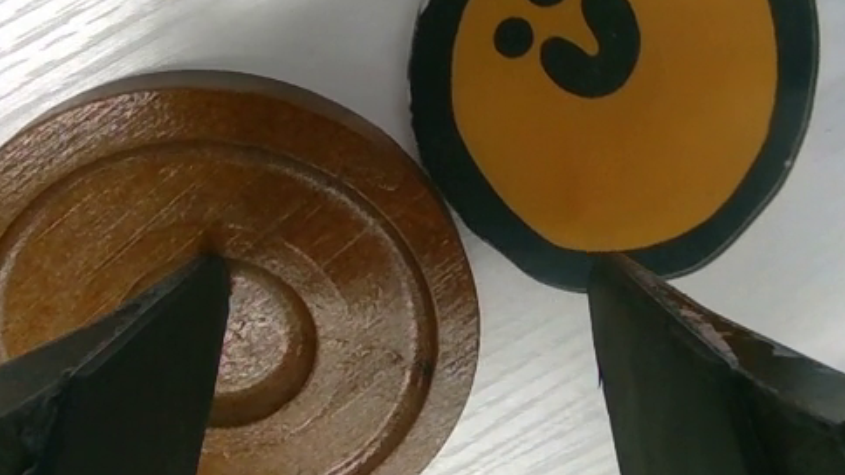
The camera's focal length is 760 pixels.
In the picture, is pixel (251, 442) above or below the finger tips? Below
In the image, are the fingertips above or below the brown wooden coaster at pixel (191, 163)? Below
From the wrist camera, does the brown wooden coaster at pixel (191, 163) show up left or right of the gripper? Left
